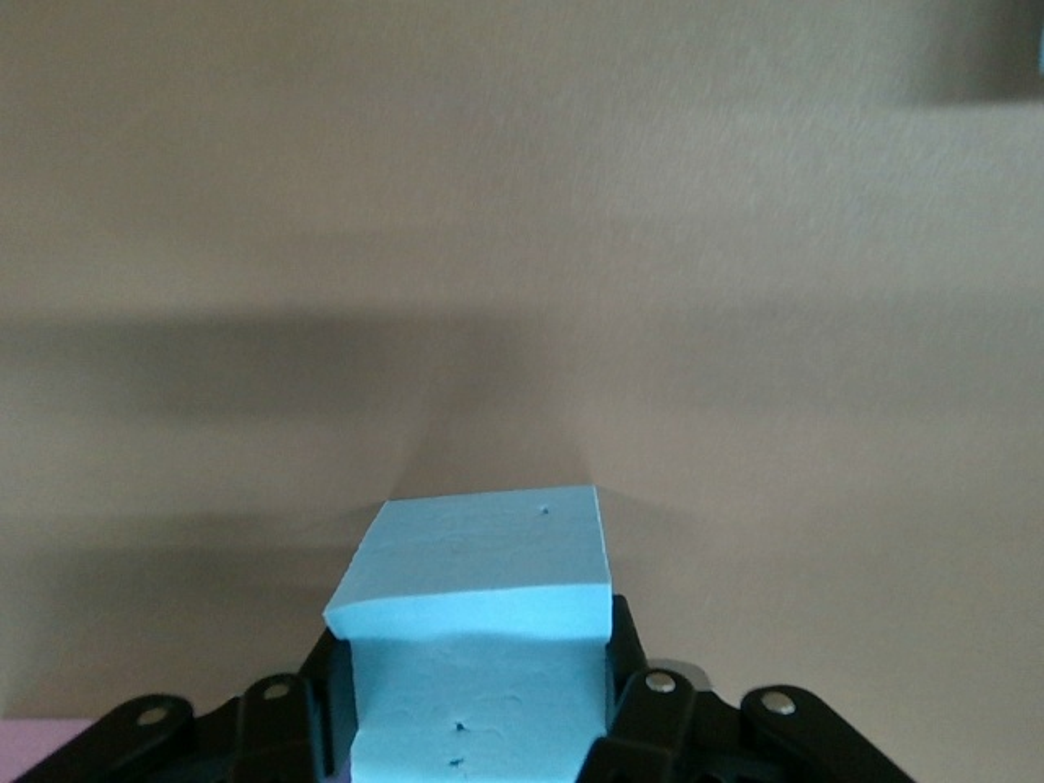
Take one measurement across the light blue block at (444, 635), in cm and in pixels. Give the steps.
Actual span ~ 5.7 cm
Endpoints: (338, 635), (609, 635)
Span in pixels = 609 - 338 = 271 px
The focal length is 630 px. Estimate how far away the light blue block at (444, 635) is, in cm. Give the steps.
Depth = focal length * actual span / span in pixels = 630 * 5.7 / 271 = 13.3 cm
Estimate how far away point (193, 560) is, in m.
0.19
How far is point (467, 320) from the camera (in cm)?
17.2
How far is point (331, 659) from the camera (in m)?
0.12
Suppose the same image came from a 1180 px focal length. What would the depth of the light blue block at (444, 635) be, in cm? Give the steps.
Depth = focal length * actual span / span in pixels = 1180 * 5.7 / 271 = 24.8 cm
